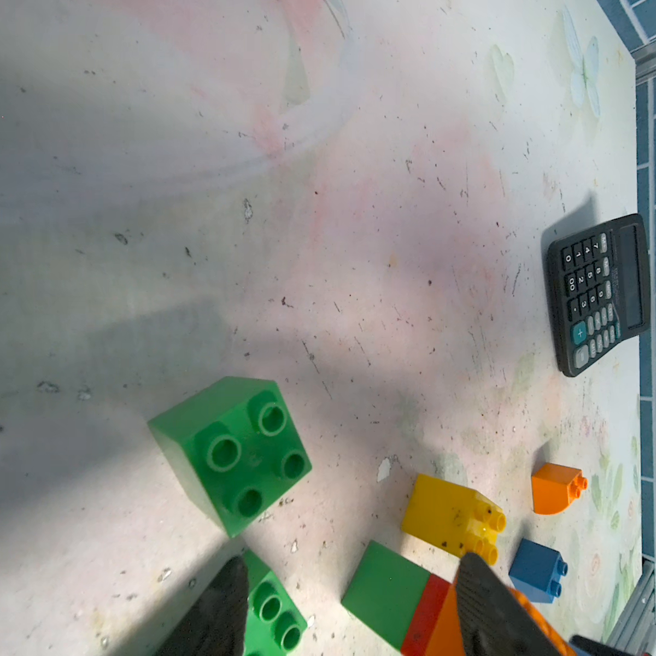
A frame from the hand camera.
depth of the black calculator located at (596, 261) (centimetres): 34.6
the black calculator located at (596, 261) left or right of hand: right
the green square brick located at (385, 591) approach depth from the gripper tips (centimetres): 4.4
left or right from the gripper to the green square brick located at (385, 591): right
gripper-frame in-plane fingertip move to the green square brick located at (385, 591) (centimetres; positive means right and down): 1.5, 8.3
